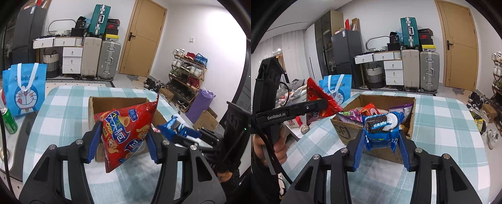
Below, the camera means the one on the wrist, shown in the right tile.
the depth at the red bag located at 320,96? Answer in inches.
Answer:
Roughly 5.7 inches
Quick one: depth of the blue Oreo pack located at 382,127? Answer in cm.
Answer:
Roughly 11.2 centimetres
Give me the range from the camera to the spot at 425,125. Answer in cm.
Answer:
Roughly 31.0 centimetres
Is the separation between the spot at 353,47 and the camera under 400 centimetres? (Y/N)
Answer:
Y
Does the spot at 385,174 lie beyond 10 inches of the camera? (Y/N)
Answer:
N
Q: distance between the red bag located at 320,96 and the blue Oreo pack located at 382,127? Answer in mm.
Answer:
Roughly 122 millimetres
